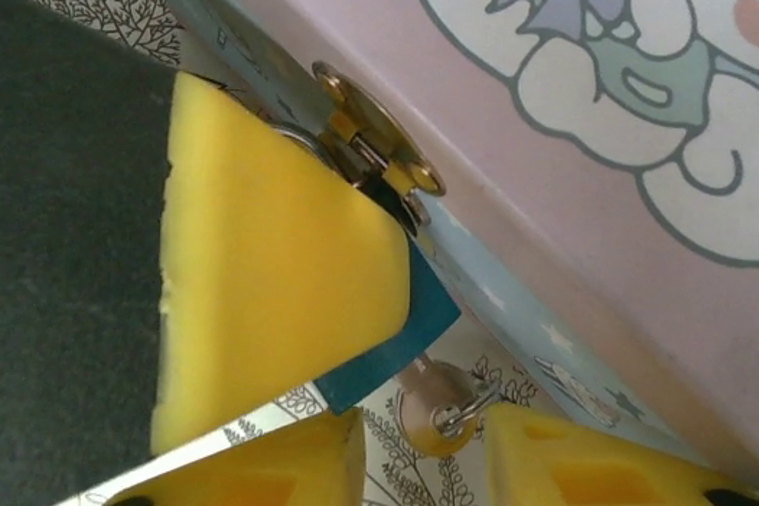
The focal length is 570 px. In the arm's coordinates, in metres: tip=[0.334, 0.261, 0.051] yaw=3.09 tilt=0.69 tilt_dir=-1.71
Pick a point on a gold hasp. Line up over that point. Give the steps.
Gold hasp: at (371, 139)
Going straight down, the gripper lands at: (413, 413)
Offset right in the image ≈ -0.009 m
Offset up in the image ≈ 0.041 m
Image right, in the arm's axes = (cos(yaw), sin(yaw)) = (cos(3.09), sin(3.09)) = (-0.999, 0.052)
Image up, in the arm's axes = (-sin(yaw), cos(yaw)) = (-0.052, -0.999)
Move = offset right × image right + offset up × image up = -0.009 × (-0.999, 0.052) + 0.041 × (-0.052, -0.999) = (0.007, -0.041) m
Target = tip + move = (0.334, 0.261) + (0.007, -0.041) = (0.341, 0.220) m
Length of the move = √(0.007² + (-0.041)²) = 0.042 m
Lined up before the move (within 0.02 m)? 0.042 ≥ 0.02, so no
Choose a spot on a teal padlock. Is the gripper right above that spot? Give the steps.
Teal padlock: at (385, 355)
Going straight down, the gripper lands at: (413, 413)
Offset right in the image ≈ -0.007 m
Offset up in the image ≈ 0.013 m
Image right, in the arm's axes = (cos(yaw), sin(yaw)) = (cos(3.09), sin(3.09)) = (-0.999, 0.052)
Image up, in the arm's axes = (-sin(yaw), cos(yaw)) = (-0.052, -0.999)
Move = offset right × image right + offset up × image up = -0.007 × (-0.999, 0.052) + 0.013 × (-0.052, -0.999) = (0.006, -0.013) m
Target = tip + move = (0.334, 0.261) + (0.006, -0.013) = (0.340, 0.248) m
Length of the move = √(0.006² + (-0.013)²) = 0.014 m
Lined up (within 0.02 m)? 0.014 < 0.02, so yes
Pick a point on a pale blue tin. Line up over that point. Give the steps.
Pale blue tin: at (602, 88)
Going straight down, the gripper lands at: (413, 413)
Offset right in the image ≈ 0.017 m
Offset up in the image ≈ 0.041 m
Image right, in the arm's axes = (cos(yaw), sin(yaw)) = (cos(3.09), sin(3.09)) = (-0.999, 0.052)
Image up, in the arm's axes = (-sin(yaw), cos(yaw)) = (-0.052, -0.999)
Move = offset right × image right + offset up × image up = 0.017 × (-0.999, 0.052) + 0.041 × (-0.052, -0.999) = (-0.019, -0.040) m
Target = tip + move = (0.334, 0.261) + (-0.019, -0.040) = (0.315, 0.221) m
Length of the move = √((-0.019)² + (-0.040)²) = 0.044 m
Lined up before the move (within 0.02 m)? 0.044 ≥ 0.02, so no
